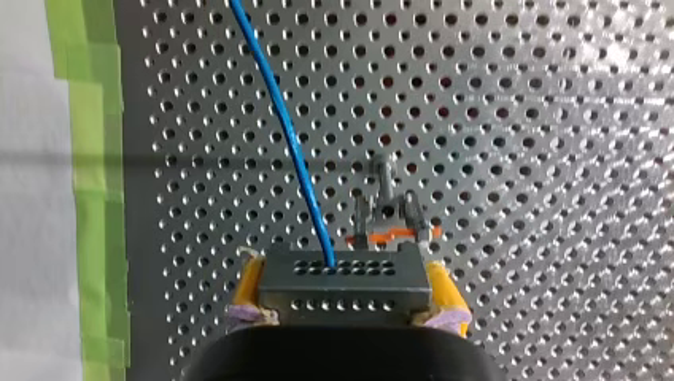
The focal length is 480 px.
**Question:** What's the distance from my viewpoint to the thin post at (387, 183)? Spell it out.
**Answer:** Twenty-eight centimetres

**Question:** Estimate how far from the lens the spot at (2, 257) is. Spell it out.
**Answer:** Forty centimetres

**Question:** The spot at (140, 346) — depth? Spell it out.
**Answer:** Forty-one centimetres

**Question:** Is it more than 44 centimetres from the camera to the spot at (331, 150)? True or false?
**Answer:** False

**Question:** How far is the spot at (498, 345) from where the picture was taken? Spell it out.
**Answer:** Thirty-eight centimetres

**Question:** Can you tell how far the spot at (172, 30) is from the camera? Spell it out.
**Answer:** Thirty-four centimetres

**Question:** the camera and the spot at (498, 150) more than 70 centimetres apart? True or false?
**Answer:** False

**Question:** Along the viewing direction, how far away is the spot at (220, 223)? Spell it out.
**Answer:** Thirty-seven centimetres

